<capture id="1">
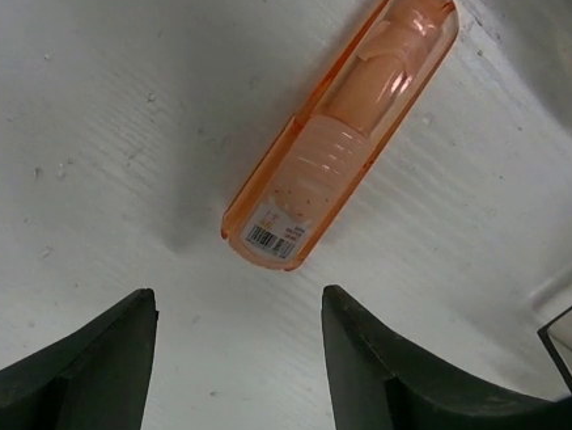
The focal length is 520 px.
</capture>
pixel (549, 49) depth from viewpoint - 0.135 metres.
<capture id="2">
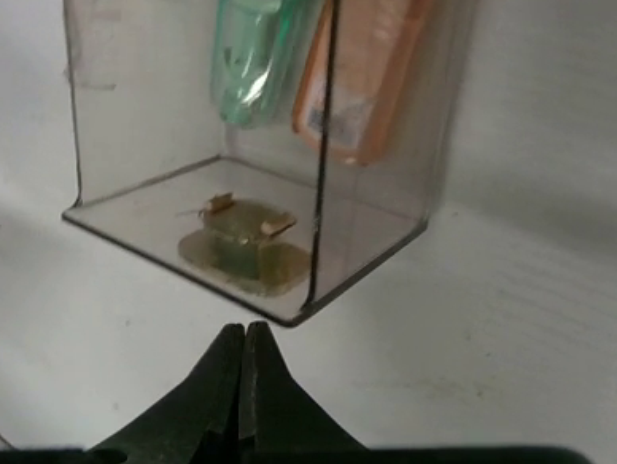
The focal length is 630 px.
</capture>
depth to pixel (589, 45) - 0.149 metres.
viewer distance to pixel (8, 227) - 0.336 metres.
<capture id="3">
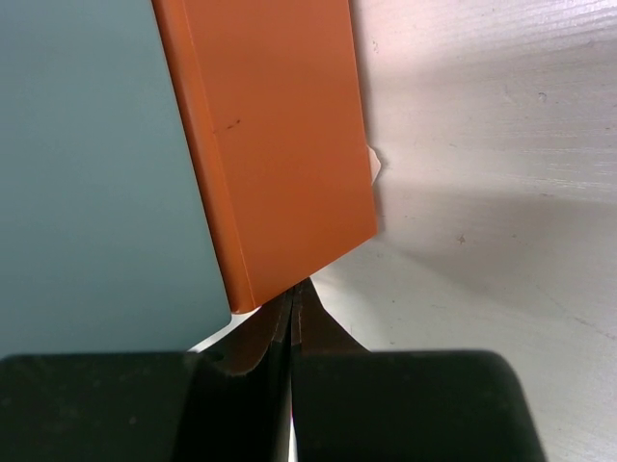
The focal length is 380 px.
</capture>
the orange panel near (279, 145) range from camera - 0.111 metres.
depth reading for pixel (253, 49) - 0.101 metres.
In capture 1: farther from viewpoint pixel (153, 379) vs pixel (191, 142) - Pixel (153, 379).
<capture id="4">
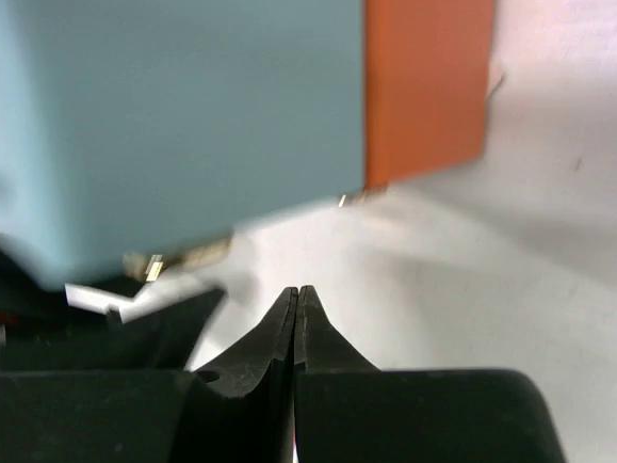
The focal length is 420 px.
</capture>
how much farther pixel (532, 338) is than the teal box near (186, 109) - 0.096 metres.
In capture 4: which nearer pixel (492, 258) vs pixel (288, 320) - Pixel (288, 320).
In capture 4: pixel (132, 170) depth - 0.064 metres.
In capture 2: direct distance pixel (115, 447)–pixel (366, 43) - 0.116 metres.
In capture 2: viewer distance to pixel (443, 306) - 0.192 metres.
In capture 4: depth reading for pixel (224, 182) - 0.077 metres.
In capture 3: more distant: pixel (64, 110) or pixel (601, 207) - Pixel (601, 207).
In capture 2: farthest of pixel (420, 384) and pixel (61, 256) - Pixel (61, 256).
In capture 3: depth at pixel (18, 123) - 0.072 metres.
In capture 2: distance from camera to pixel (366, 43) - 0.158 metres.
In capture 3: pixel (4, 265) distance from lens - 0.073 metres.
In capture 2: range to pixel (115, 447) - 0.076 metres.
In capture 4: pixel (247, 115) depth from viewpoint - 0.077 metres.
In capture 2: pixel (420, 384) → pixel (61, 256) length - 0.198 metres.
